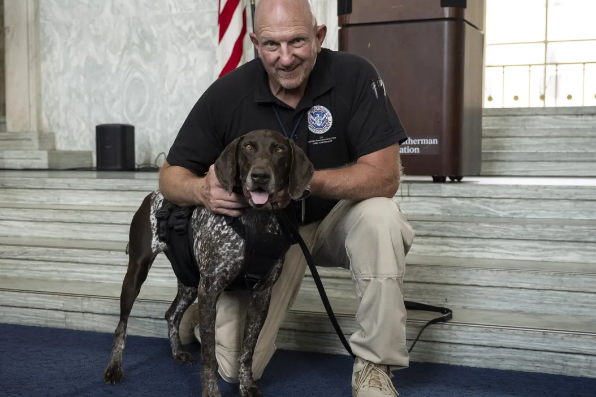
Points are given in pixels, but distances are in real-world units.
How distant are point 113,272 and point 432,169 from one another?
1.67 meters

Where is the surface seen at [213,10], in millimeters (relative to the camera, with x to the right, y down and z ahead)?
(-668, -1487, 5500)

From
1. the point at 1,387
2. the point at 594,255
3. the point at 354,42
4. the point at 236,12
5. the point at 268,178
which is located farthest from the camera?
the point at 236,12

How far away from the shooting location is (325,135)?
2.12m

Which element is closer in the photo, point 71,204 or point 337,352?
point 337,352

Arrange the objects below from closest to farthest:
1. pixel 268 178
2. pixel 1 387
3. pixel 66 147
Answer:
pixel 268 178
pixel 1 387
pixel 66 147

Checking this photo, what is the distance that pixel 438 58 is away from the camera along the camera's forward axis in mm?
3549

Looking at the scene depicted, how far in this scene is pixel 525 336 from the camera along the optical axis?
2249mm

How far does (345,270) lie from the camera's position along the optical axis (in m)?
2.80

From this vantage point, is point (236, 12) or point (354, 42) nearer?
point (354, 42)

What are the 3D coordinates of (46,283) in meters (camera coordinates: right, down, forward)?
(-1.13, 0.38, 3.12)

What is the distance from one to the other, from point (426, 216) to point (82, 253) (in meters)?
1.61

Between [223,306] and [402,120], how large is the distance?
1.81 metres

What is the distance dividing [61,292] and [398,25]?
2.11 meters

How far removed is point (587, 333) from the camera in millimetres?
2198

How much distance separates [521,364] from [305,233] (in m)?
0.82

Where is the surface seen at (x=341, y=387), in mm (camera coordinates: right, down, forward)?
(132, 575, 2112)

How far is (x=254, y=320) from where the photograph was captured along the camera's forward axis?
2073 mm

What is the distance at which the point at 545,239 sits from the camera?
285cm

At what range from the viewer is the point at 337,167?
211cm

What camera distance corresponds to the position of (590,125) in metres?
5.24

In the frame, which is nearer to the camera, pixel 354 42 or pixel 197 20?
pixel 354 42

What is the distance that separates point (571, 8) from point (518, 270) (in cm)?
765
